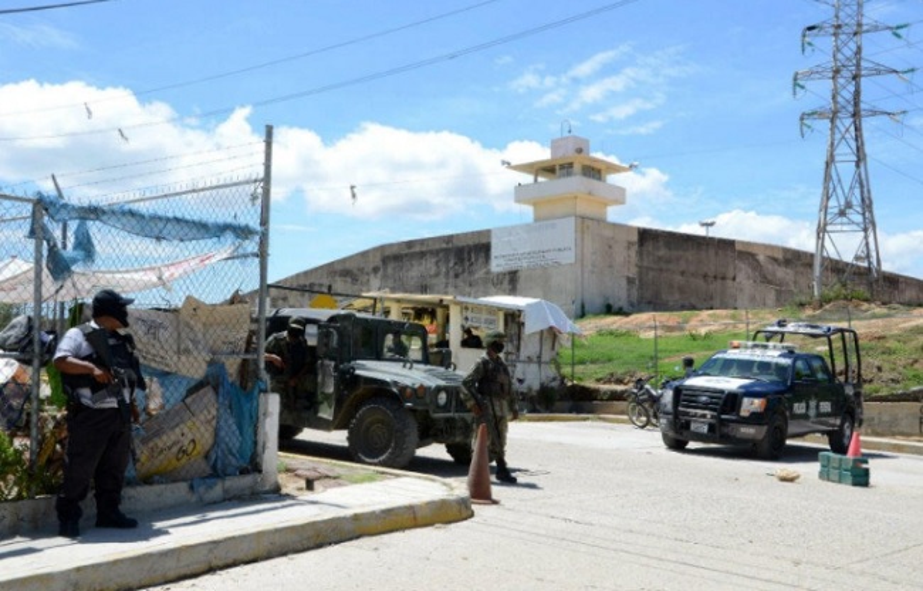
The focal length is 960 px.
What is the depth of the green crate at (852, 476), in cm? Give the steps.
Edge pixels: (839, 477), (869, 477)
Real span ≈ 37.9 cm
Span in the image = 869 − 839 = 30 px
Depth = focal length × real span / span in the image = 960 × 37.9 / 30 = 1212.8 cm
